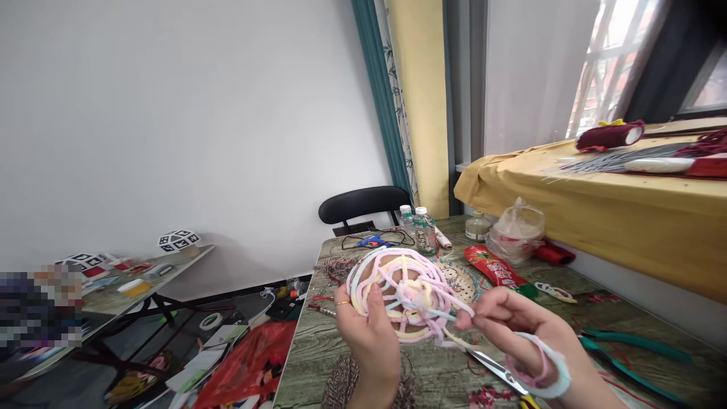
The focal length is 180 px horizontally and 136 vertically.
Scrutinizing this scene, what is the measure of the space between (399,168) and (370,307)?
0.756m

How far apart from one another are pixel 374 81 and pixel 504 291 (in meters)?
0.905

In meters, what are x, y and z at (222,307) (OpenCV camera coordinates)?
(-0.990, 0.964, 1.262)

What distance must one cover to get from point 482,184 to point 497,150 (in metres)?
0.158

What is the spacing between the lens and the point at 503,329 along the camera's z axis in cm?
15.0

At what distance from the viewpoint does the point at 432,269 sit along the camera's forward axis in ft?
0.823

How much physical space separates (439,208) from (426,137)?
0.412 metres

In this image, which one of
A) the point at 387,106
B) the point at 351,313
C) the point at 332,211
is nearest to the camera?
the point at 351,313

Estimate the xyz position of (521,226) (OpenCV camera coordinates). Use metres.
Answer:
(0.392, 0.072, 0.444)

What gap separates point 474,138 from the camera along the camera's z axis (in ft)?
1.968

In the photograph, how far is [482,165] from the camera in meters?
0.563

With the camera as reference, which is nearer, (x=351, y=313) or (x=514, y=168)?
(x=351, y=313)

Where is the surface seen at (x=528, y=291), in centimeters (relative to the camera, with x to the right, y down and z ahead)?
(37.4, 26.2, 40.7)

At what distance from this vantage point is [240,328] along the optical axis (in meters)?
1.112

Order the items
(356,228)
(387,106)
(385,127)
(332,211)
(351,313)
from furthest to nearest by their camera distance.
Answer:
(356,228)
(332,211)
(385,127)
(387,106)
(351,313)

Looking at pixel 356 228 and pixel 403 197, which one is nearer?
pixel 403 197

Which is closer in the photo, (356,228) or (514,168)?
(514,168)

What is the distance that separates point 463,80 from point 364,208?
71.4 cm

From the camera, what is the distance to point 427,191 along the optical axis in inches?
29.42

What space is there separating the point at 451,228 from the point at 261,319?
135.2 cm

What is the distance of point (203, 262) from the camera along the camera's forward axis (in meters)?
1.169

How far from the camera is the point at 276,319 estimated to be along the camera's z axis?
1.062m

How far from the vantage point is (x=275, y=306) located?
1114 mm
